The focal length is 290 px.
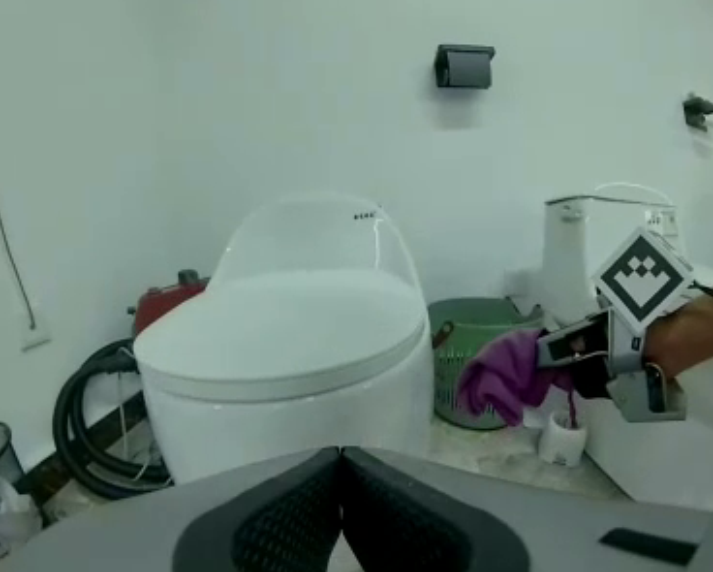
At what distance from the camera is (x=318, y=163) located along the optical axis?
3.144 ft

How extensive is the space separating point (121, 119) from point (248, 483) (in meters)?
1.175

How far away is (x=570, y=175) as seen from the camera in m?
0.919

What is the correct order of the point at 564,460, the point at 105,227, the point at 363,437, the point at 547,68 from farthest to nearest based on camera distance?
the point at 547,68 → the point at 105,227 → the point at 564,460 → the point at 363,437

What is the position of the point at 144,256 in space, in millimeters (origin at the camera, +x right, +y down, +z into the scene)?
(-738, -111, 882)

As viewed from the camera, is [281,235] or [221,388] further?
[281,235]

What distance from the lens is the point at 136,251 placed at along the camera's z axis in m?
0.846

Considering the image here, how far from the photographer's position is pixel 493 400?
28.6 centimetres

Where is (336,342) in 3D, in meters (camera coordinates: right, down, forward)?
(-0.018, 0.049, 0.252)

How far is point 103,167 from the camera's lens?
0.690 metres

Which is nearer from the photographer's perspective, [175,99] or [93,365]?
[93,365]

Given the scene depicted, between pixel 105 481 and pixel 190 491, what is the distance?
2.317ft

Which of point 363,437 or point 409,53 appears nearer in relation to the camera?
point 363,437

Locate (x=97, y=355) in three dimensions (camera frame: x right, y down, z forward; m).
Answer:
(-0.740, 0.192, 0.651)

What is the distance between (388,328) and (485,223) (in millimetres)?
831

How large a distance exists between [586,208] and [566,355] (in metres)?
0.563

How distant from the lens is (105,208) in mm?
709

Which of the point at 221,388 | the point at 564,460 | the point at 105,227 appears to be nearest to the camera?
the point at 221,388

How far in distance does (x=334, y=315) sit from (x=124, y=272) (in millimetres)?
873

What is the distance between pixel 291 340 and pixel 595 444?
0.797m

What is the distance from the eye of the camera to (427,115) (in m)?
0.916

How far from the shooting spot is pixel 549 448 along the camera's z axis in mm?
595

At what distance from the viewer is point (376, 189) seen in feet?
3.167
